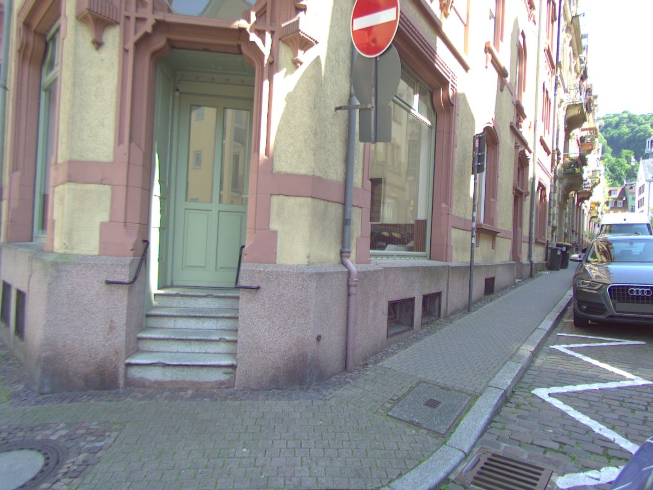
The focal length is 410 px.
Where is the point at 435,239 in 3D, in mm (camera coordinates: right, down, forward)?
(1924, -104, 7101)

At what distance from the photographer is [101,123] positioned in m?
3.74

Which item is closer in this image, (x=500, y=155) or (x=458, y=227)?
(x=458, y=227)

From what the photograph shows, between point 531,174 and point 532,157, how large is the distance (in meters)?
0.54

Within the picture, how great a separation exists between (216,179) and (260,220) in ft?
4.22

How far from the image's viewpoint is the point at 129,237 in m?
3.75

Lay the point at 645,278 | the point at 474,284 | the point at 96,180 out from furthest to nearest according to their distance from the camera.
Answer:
the point at 474,284 > the point at 645,278 > the point at 96,180

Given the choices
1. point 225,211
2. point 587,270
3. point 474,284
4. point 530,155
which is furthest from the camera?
point 530,155

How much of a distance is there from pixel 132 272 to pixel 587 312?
21.8 feet

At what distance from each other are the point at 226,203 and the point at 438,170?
13.1 ft

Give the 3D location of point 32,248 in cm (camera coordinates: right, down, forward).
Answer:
(-320, 4, 448)

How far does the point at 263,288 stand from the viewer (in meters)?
3.71

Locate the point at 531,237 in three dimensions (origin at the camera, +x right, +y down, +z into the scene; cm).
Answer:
(701, -24, 1369)

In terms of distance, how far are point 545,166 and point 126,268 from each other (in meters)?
16.0

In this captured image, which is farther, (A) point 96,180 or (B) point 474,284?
(B) point 474,284

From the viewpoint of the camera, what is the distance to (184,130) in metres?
4.78

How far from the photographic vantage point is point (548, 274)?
1429cm

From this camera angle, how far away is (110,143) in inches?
148

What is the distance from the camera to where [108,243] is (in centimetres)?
373

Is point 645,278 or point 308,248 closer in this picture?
point 308,248

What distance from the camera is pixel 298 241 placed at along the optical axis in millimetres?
3900

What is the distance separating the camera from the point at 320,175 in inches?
157

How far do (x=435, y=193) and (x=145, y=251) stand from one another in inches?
194
